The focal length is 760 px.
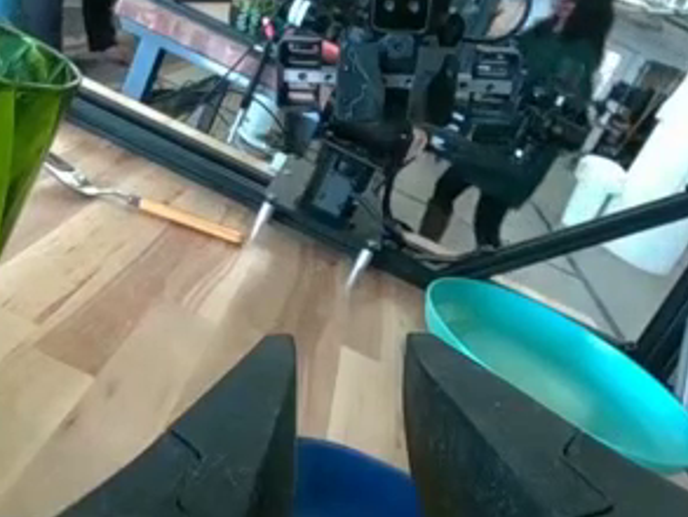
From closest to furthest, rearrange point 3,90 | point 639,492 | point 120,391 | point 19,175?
point 639,492
point 3,90
point 19,175
point 120,391

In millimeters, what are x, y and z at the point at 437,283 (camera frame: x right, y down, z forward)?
(84, 22, 698)

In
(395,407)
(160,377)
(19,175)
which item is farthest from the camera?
(395,407)

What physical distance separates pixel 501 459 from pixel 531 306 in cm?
73.3

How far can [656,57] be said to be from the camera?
478.2cm

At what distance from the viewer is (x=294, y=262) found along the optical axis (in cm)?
68.8

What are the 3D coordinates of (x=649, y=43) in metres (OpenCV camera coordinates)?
(1.878, -1.331, 4.793)

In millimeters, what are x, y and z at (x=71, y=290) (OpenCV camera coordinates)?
(-174, 20, 473)

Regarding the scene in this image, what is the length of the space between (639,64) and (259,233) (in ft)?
15.373

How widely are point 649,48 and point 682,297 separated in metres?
4.504

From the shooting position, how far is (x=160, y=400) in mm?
414

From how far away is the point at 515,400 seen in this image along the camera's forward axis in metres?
0.085

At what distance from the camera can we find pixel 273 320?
56.8 centimetres

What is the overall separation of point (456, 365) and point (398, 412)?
0.443m

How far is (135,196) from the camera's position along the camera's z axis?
638 mm

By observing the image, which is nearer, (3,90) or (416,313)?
(3,90)

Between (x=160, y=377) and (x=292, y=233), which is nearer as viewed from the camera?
(x=160, y=377)

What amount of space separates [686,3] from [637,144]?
88.5cm

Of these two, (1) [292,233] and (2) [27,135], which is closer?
(2) [27,135]

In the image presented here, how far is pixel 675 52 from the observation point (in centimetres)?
474.3

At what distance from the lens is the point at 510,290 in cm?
79.5

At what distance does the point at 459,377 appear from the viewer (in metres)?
0.092

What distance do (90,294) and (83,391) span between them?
102 millimetres
